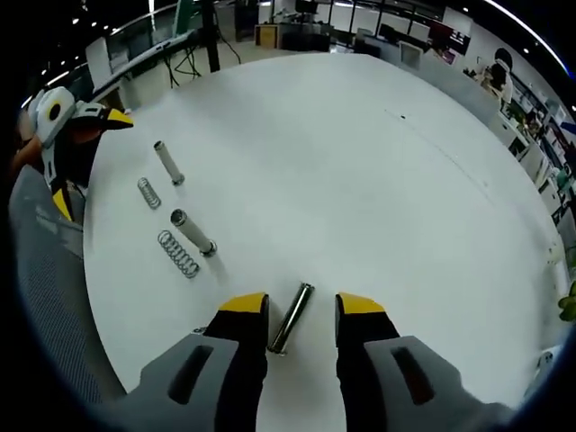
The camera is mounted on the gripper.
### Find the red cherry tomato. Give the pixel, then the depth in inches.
I don't see any red cherry tomato in this image.

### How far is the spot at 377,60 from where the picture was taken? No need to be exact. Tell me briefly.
About 24 inches from the camera.

